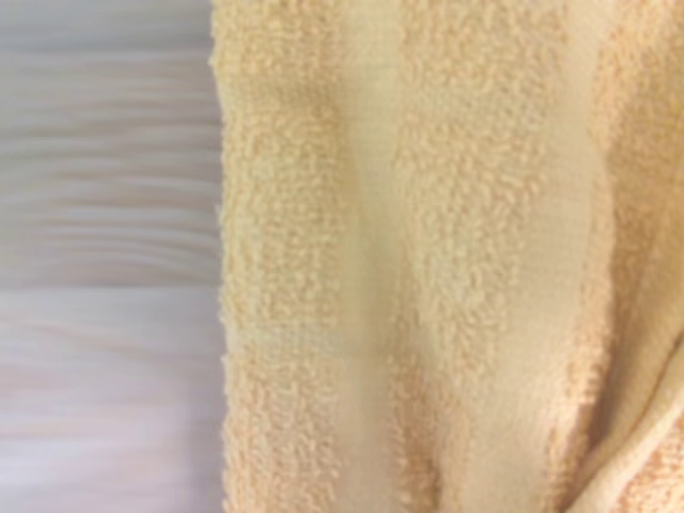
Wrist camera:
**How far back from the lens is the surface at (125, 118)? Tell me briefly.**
Seen from the camera, the surface at (125, 118) lies at a depth of 15.1 centimeters.

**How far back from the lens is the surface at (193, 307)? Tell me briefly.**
Seen from the camera, the surface at (193, 307) lies at a depth of 15.4 centimeters.

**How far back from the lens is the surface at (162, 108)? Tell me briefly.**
Seen from the camera, the surface at (162, 108) lies at a depth of 15.2 centimeters.

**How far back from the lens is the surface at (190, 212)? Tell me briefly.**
Seen from the camera, the surface at (190, 212) lies at a depth of 15.3 centimeters.

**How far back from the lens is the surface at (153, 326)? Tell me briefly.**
Seen from the camera, the surface at (153, 326) lies at a depth of 15.4 centimeters.

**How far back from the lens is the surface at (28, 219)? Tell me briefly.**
Seen from the camera, the surface at (28, 219) lies at a depth of 15.0 centimeters.

